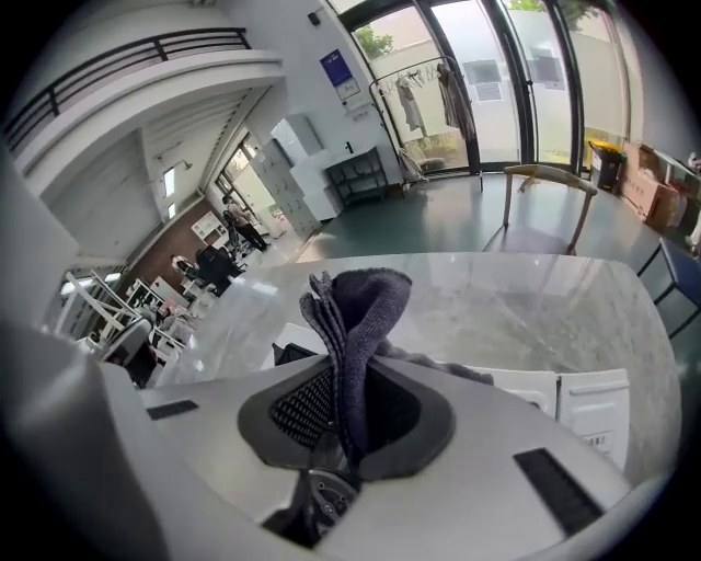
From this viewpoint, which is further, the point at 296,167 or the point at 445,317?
the point at 296,167

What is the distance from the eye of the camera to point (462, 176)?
1.84 m

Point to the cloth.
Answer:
(360, 308)

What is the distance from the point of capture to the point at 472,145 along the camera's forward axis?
1492 mm

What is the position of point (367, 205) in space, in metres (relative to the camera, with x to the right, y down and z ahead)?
(0.256, -1.050, 2.399)

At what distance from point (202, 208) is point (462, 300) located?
6650 millimetres

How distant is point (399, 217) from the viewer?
181.3cm

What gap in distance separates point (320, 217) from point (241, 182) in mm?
3113

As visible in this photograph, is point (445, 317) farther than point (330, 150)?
No

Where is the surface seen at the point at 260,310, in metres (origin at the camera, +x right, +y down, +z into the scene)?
(-0.234, 0.093, 0.394)

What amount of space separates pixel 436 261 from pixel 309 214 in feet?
9.67

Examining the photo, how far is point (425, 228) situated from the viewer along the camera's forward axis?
4.912 ft

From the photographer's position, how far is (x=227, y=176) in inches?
149.72

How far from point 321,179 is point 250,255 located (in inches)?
130.33

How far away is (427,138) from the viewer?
173.0 cm

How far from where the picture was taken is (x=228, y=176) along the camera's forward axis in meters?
3.80

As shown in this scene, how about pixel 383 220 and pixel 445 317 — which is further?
pixel 383 220

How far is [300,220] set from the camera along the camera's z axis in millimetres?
3135
